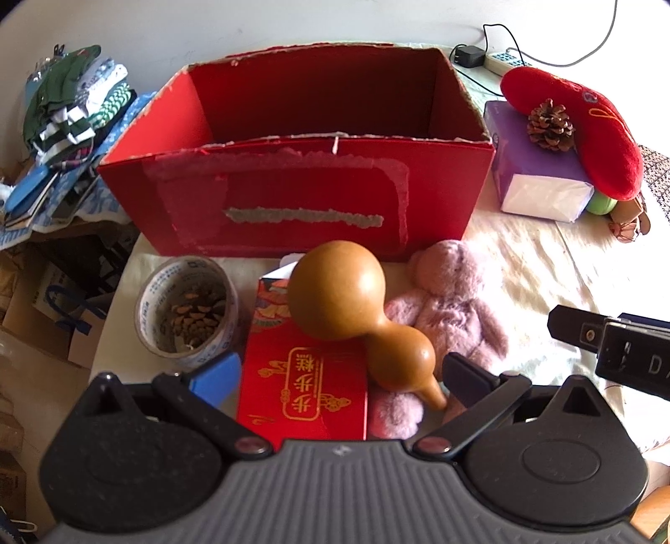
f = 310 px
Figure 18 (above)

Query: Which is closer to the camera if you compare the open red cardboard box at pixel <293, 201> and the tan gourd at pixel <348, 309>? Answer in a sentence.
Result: Between the open red cardboard box at pixel <293, 201> and the tan gourd at pixel <348, 309>, the one closer to the camera is the tan gourd.
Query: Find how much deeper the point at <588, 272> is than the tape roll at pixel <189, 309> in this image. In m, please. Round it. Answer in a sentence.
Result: The additional distance from the camera to the point at <588, 272>, beyond the tape roll at pixel <189, 309>, is 0.05 metres.
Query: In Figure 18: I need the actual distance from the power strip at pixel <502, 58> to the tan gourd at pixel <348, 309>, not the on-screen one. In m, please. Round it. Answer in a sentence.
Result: The tan gourd at pixel <348, 309> lies at a distance from the power strip at pixel <502, 58> of about 0.64 metres.
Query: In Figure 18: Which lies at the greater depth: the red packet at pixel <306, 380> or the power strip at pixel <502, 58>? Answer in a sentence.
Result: When the red packet at pixel <306, 380> and the power strip at pixel <502, 58> are compared by camera distance, the farther is the power strip.
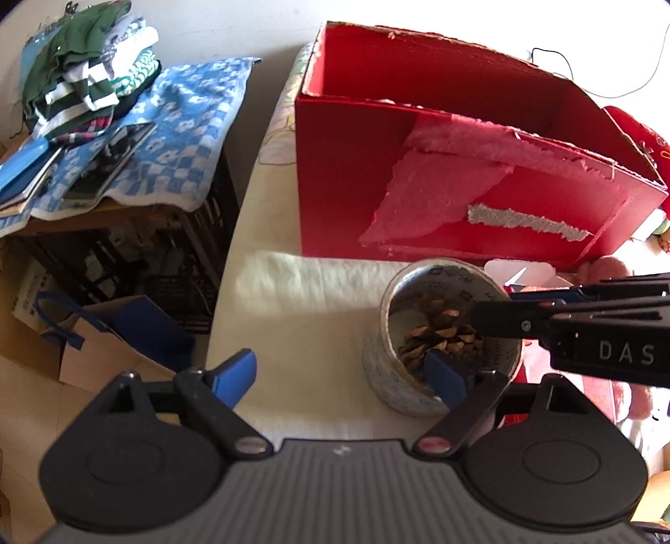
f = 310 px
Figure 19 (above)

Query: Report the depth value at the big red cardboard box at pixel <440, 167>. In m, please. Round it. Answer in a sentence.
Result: The image puts the big red cardboard box at pixel <440, 167> at a depth of 0.15 metres.
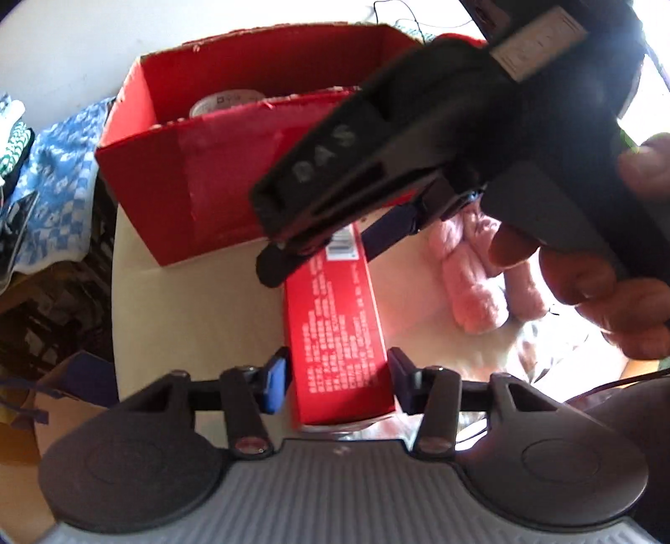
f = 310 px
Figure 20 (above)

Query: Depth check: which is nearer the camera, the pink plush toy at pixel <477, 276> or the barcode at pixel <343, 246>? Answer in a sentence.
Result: Comparing how far the pink plush toy at pixel <477, 276> and the barcode at pixel <343, 246> are from the camera, the nearer is the barcode.
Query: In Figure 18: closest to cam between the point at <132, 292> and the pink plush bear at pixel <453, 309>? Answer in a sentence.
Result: Comparing the point at <132, 292> with the pink plush bear at pixel <453, 309>, the nearer to the camera is the pink plush bear at pixel <453, 309>.
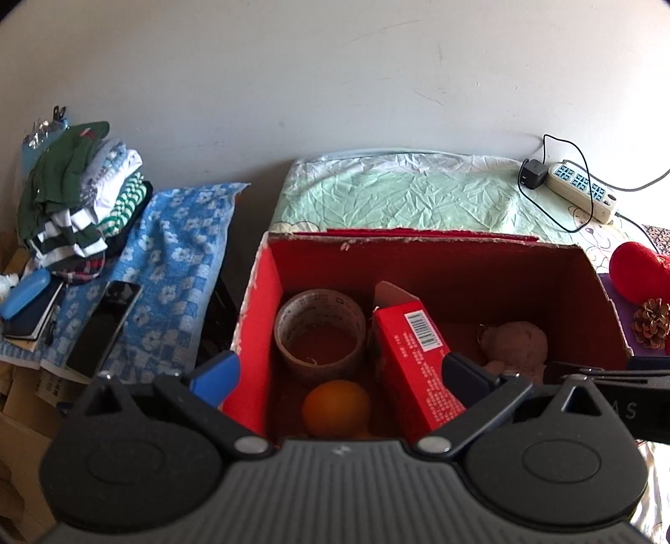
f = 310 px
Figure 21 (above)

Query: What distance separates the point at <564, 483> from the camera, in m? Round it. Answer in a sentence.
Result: Relative to the camera, the point at <564, 483> sits at a depth of 0.04 metres.
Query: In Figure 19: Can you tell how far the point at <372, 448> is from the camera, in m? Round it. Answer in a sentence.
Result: Along the camera's viewing axis, the point at <372, 448> is 0.06 metres out.
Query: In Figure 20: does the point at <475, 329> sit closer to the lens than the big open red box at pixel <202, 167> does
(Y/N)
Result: N
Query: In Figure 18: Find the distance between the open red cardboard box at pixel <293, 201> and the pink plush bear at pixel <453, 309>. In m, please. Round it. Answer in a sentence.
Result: From the open red cardboard box at pixel <293, 201> to the pink plush bear at pixel <453, 309> it is 0.13 metres.
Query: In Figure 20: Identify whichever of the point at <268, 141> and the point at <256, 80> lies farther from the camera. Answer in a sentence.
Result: Between the point at <268, 141> and the point at <256, 80>, the object deeper in the scene is the point at <256, 80>.
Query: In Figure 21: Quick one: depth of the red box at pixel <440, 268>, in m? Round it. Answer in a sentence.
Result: The distance from the camera to the red box at pixel <440, 268> is 0.26 metres.
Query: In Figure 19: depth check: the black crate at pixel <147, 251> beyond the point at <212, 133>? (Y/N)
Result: Y
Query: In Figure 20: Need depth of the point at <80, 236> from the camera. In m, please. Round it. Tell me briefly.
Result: The depth of the point at <80, 236> is 0.26 metres.
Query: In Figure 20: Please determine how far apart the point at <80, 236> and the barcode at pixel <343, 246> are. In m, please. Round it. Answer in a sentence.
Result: A straight line from the point at <80, 236> to the barcode at pixel <343, 246> would be 0.33 metres long.
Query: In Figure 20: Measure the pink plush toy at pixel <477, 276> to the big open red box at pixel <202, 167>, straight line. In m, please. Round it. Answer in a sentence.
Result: Measured in 3D, the distance from the pink plush toy at pixel <477, 276> to the big open red box at pixel <202, 167> is 0.21 metres.
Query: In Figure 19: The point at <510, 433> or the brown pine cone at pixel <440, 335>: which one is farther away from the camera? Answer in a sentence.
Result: Between the point at <510, 433> and the brown pine cone at pixel <440, 335>, the object deeper in the scene is the brown pine cone at pixel <440, 335>.
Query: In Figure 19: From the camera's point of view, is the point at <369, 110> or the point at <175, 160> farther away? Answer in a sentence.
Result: Comparing the point at <369, 110> and the point at <175, 160>, the more distant object is the point at <175, 160>.
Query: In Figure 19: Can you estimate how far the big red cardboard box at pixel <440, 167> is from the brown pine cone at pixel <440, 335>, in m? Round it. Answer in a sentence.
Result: The vector from the brown pine cone at pixel <440, 335> to the big red cardboard box at pixel <440, 167> has a length of 0.09 metres.
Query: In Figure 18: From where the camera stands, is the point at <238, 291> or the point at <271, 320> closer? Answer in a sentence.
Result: Of the point at <238, 291> and the point at <271, 320>, the shallower in depth is the point at <271, 320>.
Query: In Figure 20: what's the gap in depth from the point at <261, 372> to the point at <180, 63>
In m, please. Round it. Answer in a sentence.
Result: How much farther the point at <180, 63> is than the point at <261, 372> from the camera: 0.12 metres.
